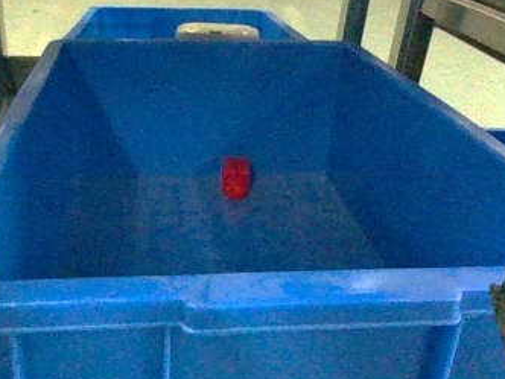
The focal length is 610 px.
Query: I need the offset from my fingertips to the crate @ (298, 331) along my own left/right, up/down and forward/back axes. Answer in mm.
Result: 38 mm to the right, 140 mm down and 112 mm forward, gripper frame.
